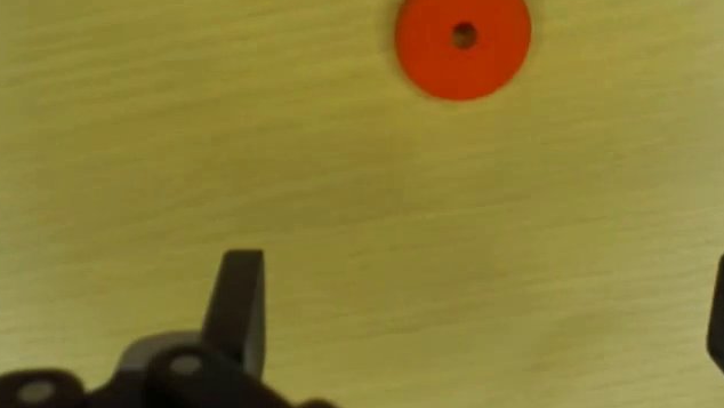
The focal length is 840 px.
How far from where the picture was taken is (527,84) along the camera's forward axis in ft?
0.80

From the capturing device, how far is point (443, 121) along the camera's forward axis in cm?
24.7

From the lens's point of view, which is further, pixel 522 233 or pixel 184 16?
pixel 522 233

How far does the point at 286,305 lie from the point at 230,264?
122mm

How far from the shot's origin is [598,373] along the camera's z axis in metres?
0.28

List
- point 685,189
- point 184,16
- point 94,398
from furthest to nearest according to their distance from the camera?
point 685,189
point 184,16
point 94,398

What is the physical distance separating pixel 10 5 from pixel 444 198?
138mm

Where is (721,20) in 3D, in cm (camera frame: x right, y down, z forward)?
(10.1, -5.2, 23.8)

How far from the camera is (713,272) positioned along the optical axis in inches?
10.52

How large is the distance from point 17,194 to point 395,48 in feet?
0.40

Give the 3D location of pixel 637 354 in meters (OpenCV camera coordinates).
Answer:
(0.089, 0.049, 0.278)

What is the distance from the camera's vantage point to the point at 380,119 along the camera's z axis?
9.70 inches

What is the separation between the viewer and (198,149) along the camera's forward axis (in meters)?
0.25

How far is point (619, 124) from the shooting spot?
0.816 ft

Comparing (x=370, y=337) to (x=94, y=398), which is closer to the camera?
(x=94, y=398)

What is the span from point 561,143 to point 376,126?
5.5cm

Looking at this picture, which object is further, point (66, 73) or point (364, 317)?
point (364, 317)

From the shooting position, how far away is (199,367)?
0.11m

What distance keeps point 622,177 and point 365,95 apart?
0.08m

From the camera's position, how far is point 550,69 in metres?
0.24

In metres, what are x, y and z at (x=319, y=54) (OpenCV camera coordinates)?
(-0.012, -0.043, 0.239)

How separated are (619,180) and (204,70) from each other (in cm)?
12.8

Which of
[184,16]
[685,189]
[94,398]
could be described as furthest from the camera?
[685,189]
